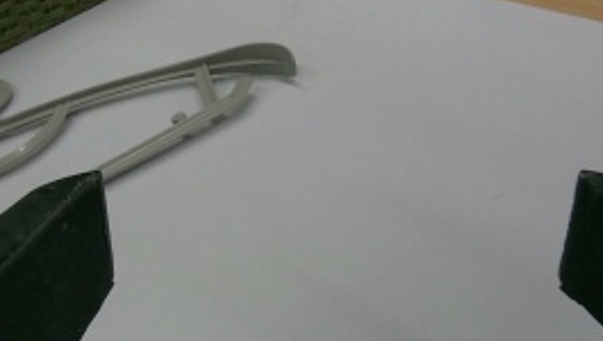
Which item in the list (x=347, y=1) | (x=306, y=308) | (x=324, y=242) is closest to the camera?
(x=306, y=308)

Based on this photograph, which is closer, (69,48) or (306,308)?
(306,308)

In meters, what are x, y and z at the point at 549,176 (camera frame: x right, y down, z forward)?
(0.140, 0.003, 0.282)

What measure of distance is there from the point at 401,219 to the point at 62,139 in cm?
23.2

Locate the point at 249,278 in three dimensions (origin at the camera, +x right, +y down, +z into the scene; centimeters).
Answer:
(-2.6, 5.4, 24.7)

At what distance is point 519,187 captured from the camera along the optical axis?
0.279m

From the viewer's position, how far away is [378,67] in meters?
0.370

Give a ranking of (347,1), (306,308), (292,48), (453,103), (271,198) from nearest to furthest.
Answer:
(306,308) < (271,198) < (453,103) < (292,48) < (347,1)

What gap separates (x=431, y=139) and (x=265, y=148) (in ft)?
0.342

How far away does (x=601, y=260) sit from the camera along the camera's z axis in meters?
0.083

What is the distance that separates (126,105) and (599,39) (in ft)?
1.178

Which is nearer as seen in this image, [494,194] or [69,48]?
[494,194]

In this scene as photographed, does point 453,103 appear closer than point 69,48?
Yes

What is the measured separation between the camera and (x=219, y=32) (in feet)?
1.387

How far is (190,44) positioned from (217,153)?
0.145 metres

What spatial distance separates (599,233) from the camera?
0.272 feet

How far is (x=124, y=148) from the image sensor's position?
323mm

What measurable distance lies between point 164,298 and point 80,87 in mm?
215

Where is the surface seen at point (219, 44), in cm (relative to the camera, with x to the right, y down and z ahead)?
(-6.9, -10.5, 40.8)

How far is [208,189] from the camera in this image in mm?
292

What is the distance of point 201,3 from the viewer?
46.5 centimetres

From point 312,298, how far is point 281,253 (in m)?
0.031

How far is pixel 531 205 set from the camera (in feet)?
0.881
